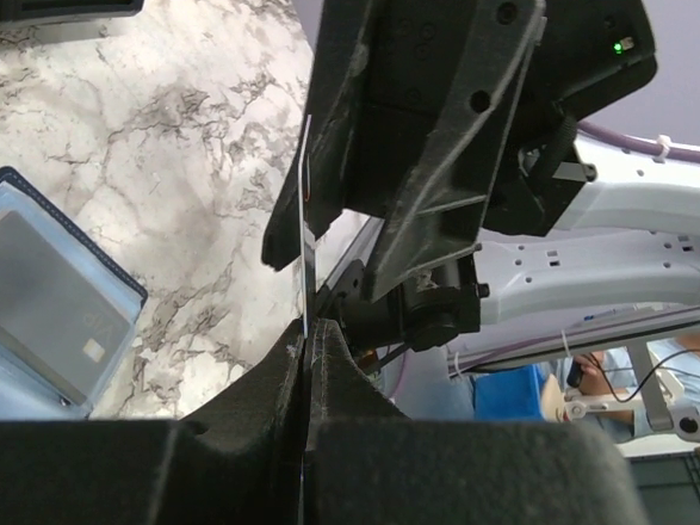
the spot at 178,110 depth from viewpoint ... 390 mm
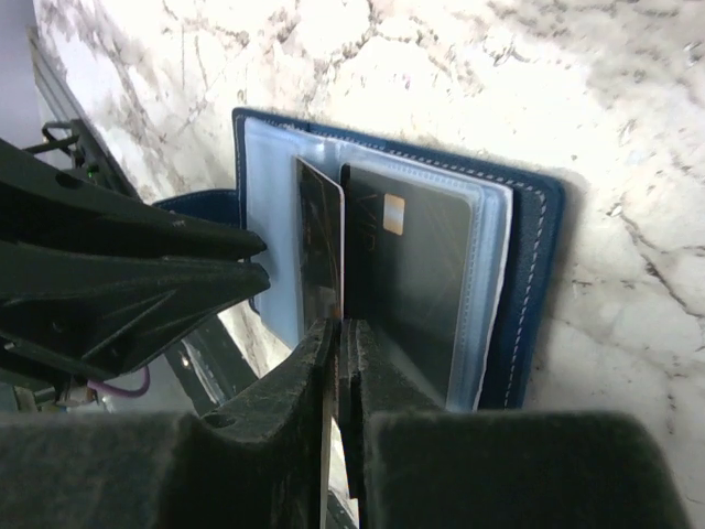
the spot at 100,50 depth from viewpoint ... 369 mm
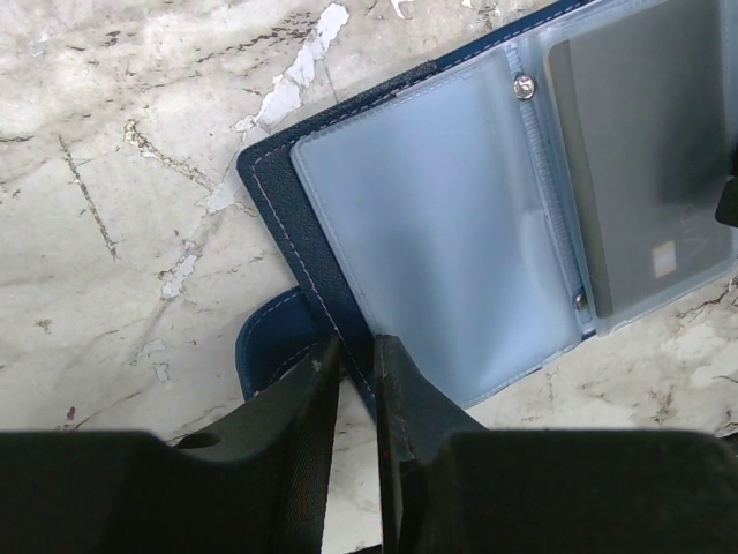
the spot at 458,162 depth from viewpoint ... 137 mm
